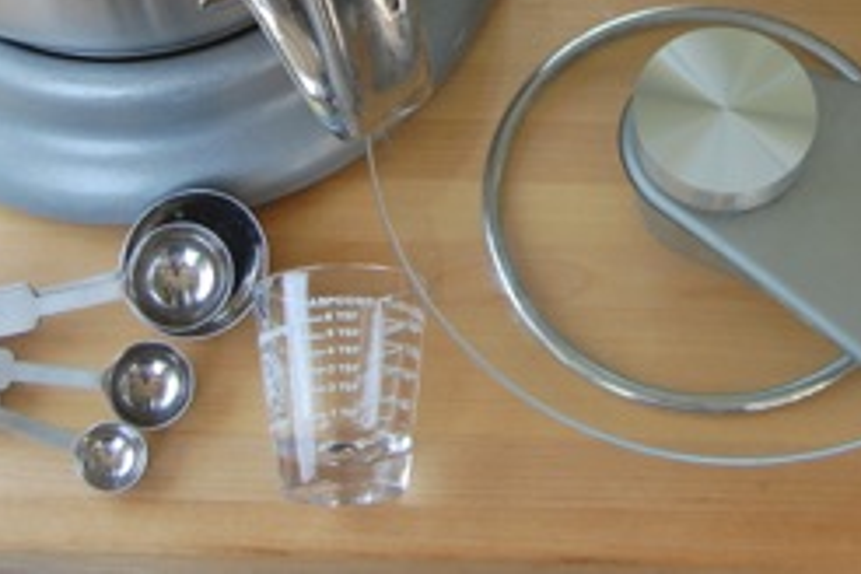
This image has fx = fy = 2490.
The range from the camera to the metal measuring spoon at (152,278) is 66 centimeters.
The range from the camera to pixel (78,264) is 67 centimeters.
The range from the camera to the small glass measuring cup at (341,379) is 65 centimeters.
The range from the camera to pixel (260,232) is 67 centimeters.
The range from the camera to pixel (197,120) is 67 centimeters.
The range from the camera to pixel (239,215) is 67 centimeters.
